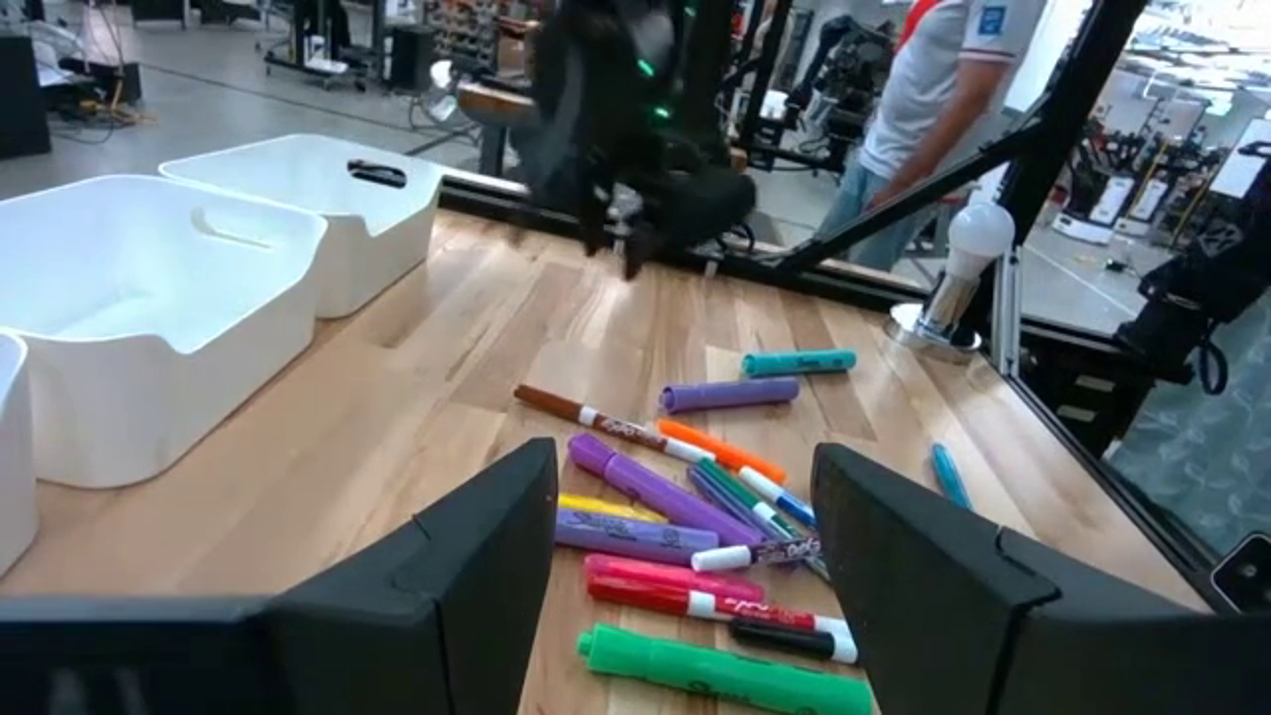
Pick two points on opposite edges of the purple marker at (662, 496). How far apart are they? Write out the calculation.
True size: about 11.6 cm
Edges: (568, 442), (747, 545)
Size in the image = sqrt((747 - 568)^2 + (545 - 442)^2) = 207 px
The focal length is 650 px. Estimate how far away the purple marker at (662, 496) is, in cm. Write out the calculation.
Distance from the camera = focal length * true size / size in the image = 650 * 11.6 / 207 = 36.4 cm
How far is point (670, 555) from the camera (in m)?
0.315
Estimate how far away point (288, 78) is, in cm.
471.4
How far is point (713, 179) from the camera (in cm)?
42.6
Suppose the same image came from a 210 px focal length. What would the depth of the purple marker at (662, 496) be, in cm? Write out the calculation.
Distance from the camera = focal length * true size / size in the image = 210 * 11.6 / 207 = 11.8 cm
